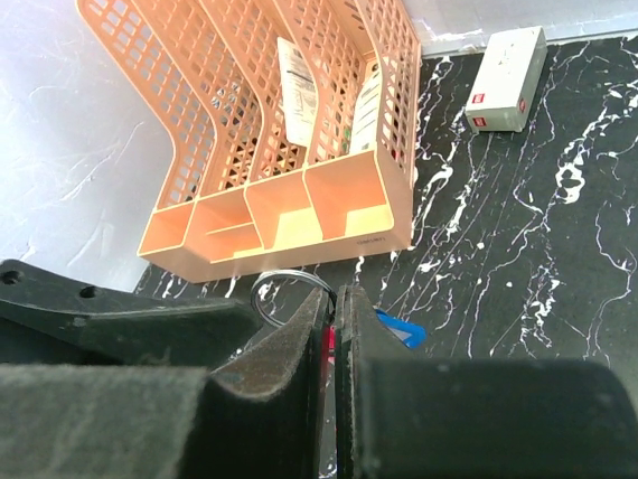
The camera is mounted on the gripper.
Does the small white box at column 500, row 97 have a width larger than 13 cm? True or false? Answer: false
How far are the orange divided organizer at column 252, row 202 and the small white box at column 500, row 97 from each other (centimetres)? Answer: 28.3 cm or so.
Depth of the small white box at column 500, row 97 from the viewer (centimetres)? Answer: Approximately 44.0 cm.
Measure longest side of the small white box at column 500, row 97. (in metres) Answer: It's about 0.117 m long.
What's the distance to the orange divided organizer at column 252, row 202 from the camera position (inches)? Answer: Somewhere near 19.2 in.
